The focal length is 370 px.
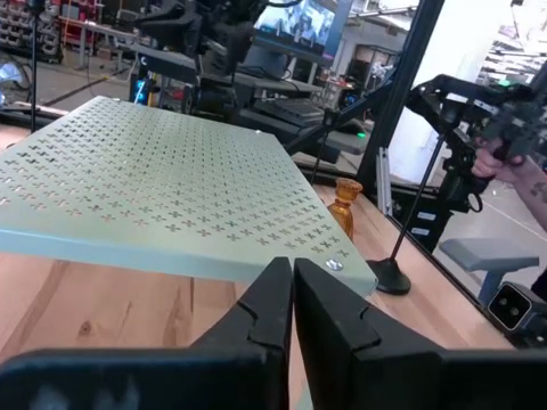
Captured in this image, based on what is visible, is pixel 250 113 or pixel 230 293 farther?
pixel 250 113

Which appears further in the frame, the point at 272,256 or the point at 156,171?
the point at 156,171

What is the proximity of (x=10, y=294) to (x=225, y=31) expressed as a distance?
412mm

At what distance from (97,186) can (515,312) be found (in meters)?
0.474

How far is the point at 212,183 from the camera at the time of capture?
0.825 feet

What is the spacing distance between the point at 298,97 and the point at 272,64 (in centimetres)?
15.0

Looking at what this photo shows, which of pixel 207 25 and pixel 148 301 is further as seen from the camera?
pixel 207 25

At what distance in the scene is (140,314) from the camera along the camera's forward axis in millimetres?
307

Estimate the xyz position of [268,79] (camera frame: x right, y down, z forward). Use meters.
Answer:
(-0.020, -0.442, 1.297)

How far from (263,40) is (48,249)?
1209mm

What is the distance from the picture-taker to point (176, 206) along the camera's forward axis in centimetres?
20.9

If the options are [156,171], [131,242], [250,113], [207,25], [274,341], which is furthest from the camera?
[250,113]

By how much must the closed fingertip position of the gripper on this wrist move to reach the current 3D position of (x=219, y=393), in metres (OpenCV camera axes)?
(-0.011, -0.001, -0.074)

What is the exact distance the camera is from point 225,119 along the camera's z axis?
0.747 m

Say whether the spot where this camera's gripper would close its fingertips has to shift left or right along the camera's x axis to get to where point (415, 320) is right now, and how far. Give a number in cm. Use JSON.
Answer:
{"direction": "right", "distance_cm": 15.1}

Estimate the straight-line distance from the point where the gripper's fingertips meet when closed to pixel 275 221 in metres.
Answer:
0.116

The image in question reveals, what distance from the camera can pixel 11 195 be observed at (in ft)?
0.563

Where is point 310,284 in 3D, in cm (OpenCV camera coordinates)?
(0.9, 1.8, 8.6)

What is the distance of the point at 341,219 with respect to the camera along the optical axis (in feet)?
1.819

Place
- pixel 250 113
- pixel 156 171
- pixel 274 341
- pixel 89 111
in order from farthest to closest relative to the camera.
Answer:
1. pixel 250 113
2. pixel 89 111
3. pixel 156 171
4. pixel 274 341

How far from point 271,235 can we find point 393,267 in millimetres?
343

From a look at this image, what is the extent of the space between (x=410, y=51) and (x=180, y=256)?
27.49 inches

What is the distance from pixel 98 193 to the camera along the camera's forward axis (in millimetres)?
198

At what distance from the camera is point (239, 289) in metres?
0.376

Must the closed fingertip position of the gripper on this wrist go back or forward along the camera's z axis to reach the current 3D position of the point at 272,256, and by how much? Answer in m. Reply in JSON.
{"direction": "forward", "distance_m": 0.079}

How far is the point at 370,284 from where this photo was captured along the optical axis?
0.630ft

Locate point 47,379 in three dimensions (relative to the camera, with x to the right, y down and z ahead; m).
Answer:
(-0.022, 0.017, 0.035)
